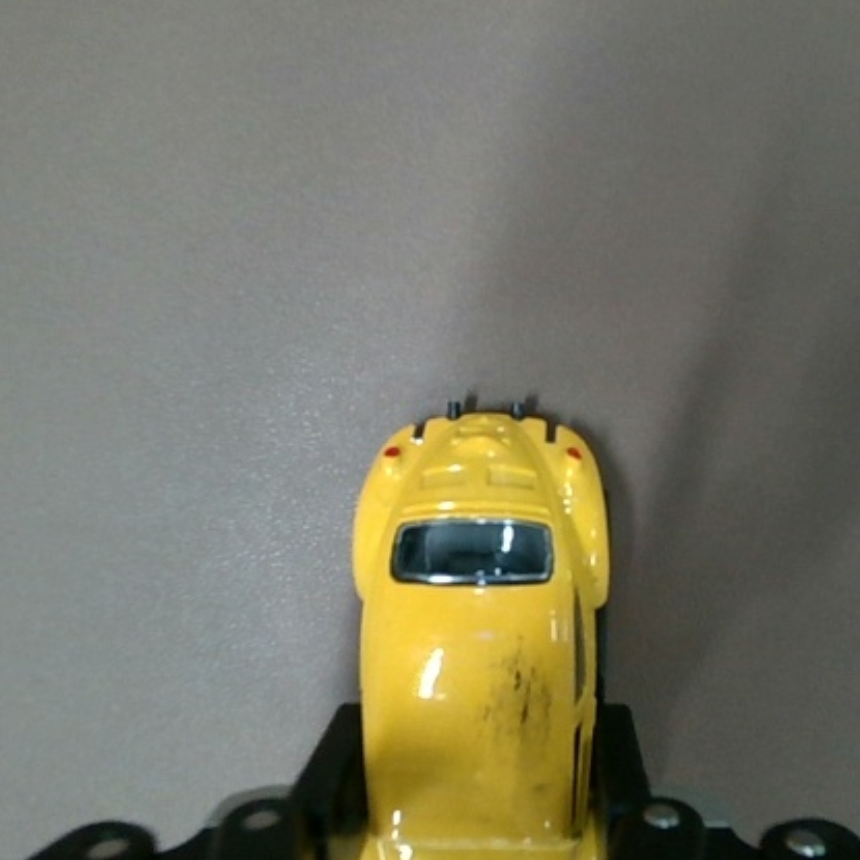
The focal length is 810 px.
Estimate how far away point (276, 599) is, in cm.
16.3
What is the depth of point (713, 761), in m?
0.16
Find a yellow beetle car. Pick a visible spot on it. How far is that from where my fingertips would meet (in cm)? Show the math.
Where the fingertips would meet: pixel (482, 747), depth ≈ 16.4 cm
Yellow beetle car: pixel (481, 529), depth ≈ 13.5 cm
Ahead = object depth - fingertip depth = 13.5 - 16.4 = -2.9 cm
Right of the fingertips ≈ 0.2 cm
Down from the fingertips ≈ -4.8 cm
Total distance = √(ahead² + right² + down²) = √((-2.9)² + 0.2² + (-4.8)²) = 5.6 cm
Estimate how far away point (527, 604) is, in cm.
13.2
